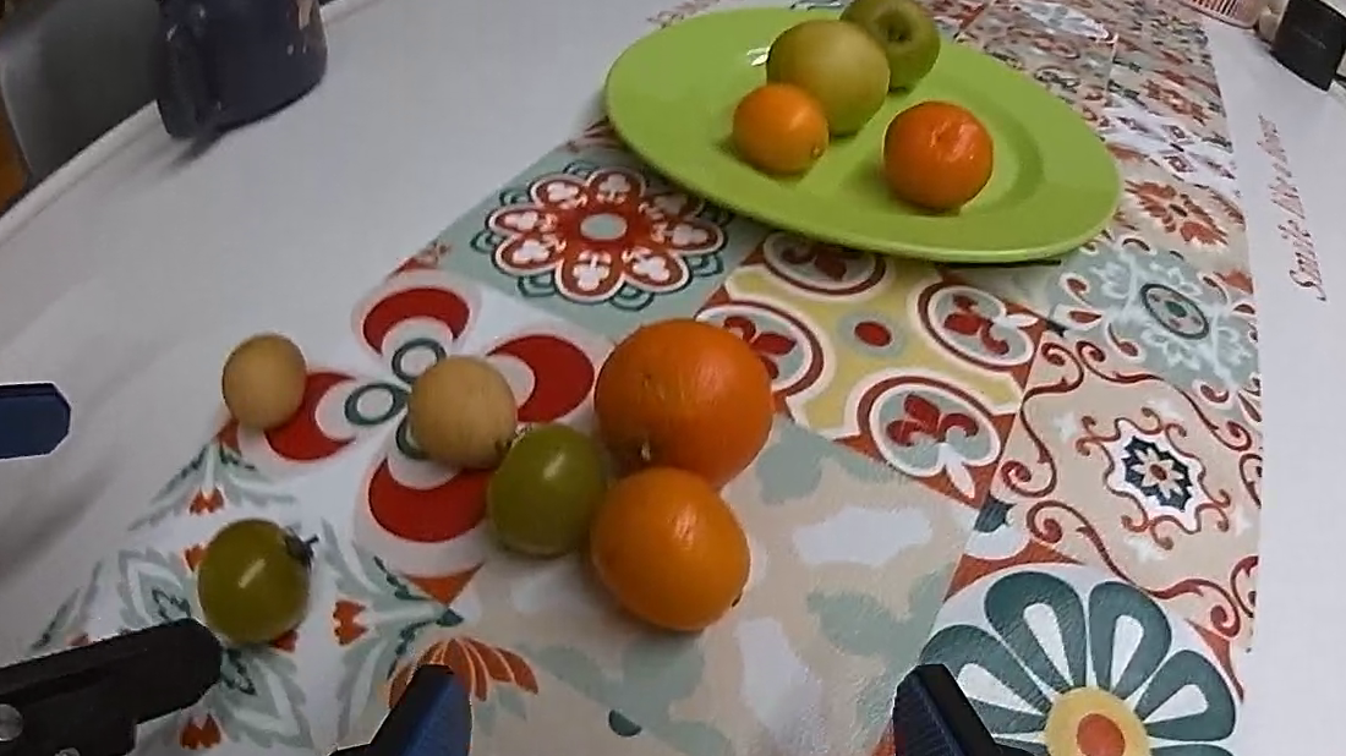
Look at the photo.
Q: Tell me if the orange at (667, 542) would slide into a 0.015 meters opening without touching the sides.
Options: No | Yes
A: No
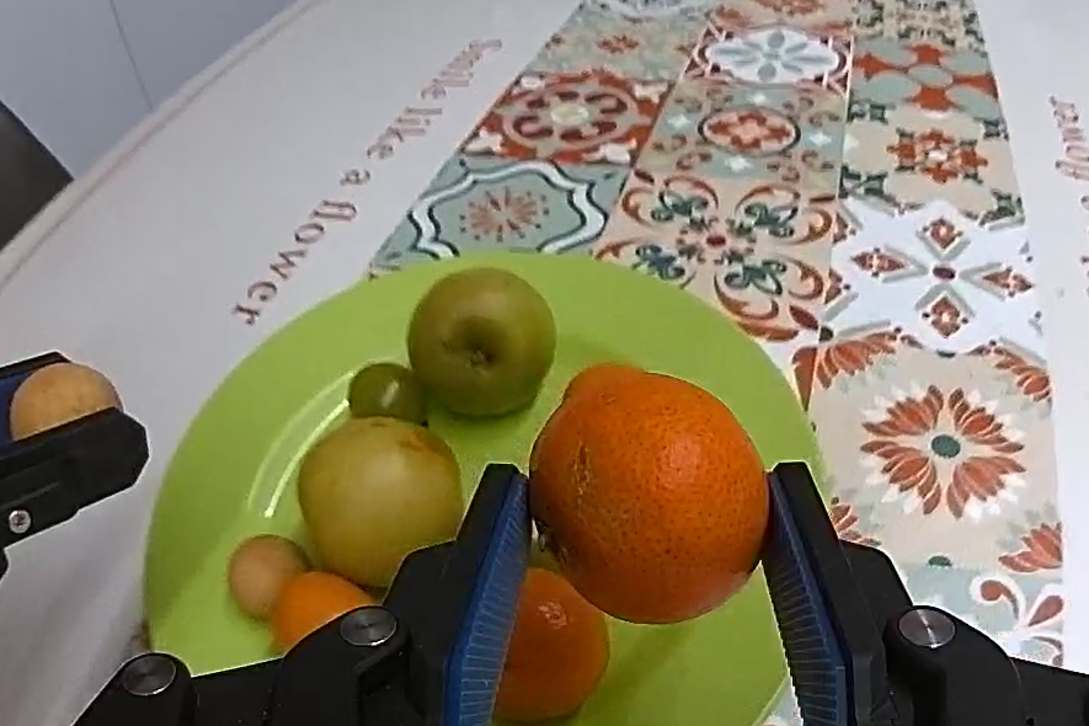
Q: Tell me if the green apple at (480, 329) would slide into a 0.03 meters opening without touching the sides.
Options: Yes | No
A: No
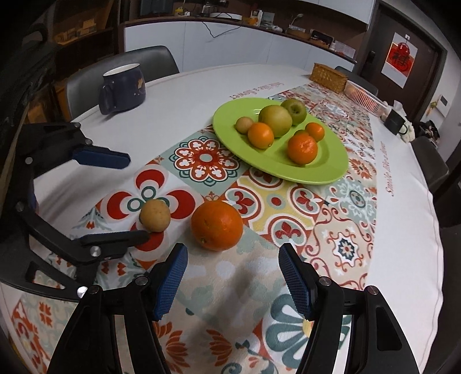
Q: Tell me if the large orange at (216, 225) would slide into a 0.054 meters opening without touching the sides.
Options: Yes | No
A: Yes
